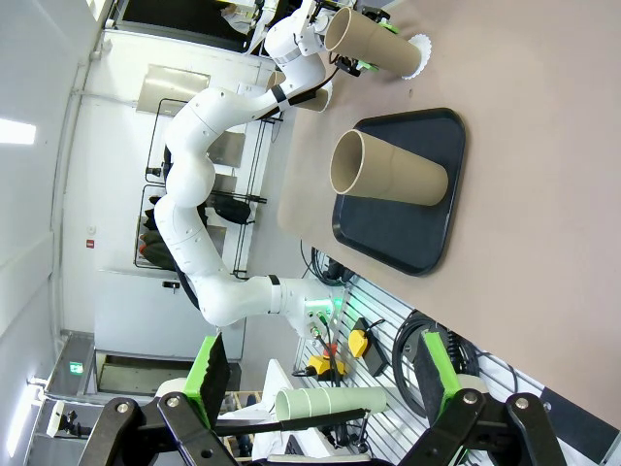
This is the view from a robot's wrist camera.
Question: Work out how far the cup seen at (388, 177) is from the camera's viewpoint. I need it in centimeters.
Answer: 43.3 centimeters

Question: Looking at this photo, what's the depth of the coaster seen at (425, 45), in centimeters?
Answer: 54.7 centimeters

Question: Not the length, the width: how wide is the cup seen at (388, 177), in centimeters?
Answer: 7.4 centimeters

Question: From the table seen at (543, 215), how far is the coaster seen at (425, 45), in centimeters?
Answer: 39.2 centimeters

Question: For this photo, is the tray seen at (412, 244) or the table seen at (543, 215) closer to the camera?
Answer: the table

